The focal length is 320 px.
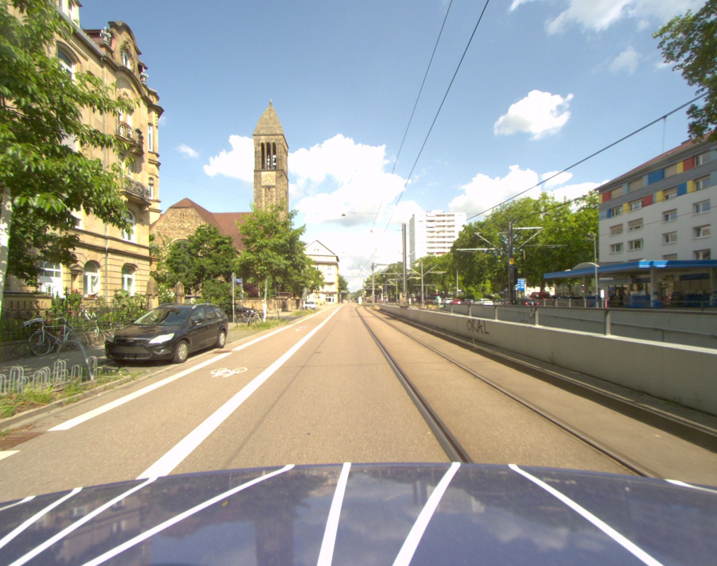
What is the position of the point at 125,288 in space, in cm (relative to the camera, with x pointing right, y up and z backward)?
(-1549, -39, -2079)

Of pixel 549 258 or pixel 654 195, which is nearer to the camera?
pixel 654 195

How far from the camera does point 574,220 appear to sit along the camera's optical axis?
6093cm

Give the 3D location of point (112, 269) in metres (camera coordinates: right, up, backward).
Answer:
(-15.12, 0.76, -19.23)

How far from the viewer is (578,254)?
192 feet

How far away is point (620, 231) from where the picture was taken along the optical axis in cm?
5096

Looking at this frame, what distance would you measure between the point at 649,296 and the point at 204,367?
1858 inches

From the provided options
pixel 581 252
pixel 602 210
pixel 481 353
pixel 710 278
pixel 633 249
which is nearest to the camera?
pixel 481 353

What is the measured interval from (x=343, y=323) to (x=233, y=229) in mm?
52361

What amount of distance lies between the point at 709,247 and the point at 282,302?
50.1m

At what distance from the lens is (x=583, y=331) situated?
16.9m

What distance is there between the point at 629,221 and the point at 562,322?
42.7 m

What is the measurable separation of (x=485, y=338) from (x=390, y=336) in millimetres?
4944

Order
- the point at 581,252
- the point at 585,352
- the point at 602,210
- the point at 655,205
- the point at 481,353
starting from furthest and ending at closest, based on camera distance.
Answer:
1. the point at 581,252
2. the point at 602,210
3. the point at 655,205
4. the point at 481,353
5. the point at 585,352

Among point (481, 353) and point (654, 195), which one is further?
point (654, 195)

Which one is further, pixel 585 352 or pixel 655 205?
pixel 655 205

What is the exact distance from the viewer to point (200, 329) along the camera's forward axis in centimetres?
920

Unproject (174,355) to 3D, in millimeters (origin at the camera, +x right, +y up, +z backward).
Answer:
(-4653, -1836, -7853)

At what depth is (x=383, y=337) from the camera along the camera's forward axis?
13.9 m

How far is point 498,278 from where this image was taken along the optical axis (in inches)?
2867

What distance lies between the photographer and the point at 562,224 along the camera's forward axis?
64.2m

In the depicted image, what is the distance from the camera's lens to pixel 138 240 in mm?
21926

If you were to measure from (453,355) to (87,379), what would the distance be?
8753mm
